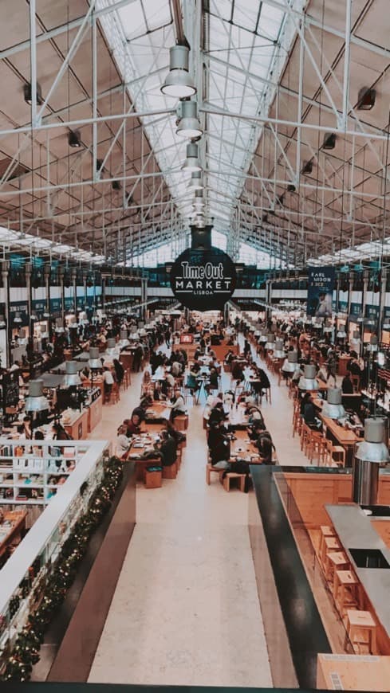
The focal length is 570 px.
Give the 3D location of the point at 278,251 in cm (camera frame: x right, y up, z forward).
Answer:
(657, 748, 4494)

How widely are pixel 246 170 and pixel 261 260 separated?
95.8ft

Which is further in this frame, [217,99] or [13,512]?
[217,99]

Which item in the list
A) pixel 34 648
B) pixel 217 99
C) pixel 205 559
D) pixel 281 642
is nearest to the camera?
pixel 34 648

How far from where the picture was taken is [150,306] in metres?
48.4

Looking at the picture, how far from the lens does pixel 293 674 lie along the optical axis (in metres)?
4.70

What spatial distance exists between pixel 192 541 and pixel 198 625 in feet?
7.05

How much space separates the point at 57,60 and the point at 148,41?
2.32 meters

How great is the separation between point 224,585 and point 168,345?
83.6 feet

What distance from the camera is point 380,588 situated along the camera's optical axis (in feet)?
19.7

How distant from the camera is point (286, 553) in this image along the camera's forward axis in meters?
6.26

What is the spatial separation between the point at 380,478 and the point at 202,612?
3.80 meters

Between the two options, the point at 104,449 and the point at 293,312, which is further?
the point at 293,312

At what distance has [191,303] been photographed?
344 inches

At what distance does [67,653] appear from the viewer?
16.2 ft

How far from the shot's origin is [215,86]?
44.9 feet

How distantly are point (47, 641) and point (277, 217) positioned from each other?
2593cm

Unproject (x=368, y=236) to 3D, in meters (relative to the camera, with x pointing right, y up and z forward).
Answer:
(7.56, 4.80, 24.91)

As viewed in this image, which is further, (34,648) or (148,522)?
(148,522)

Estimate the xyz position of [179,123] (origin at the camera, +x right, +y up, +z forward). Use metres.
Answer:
(-0.18, 2.67, 6.85)

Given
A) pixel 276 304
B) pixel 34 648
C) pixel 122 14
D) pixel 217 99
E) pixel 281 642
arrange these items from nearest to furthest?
pixel 34 648
pixel 281 642
pixel 122 14
pixel 217 99
pixel 276 304

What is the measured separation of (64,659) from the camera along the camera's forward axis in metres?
4.82

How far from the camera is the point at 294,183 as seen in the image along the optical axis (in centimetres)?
1127
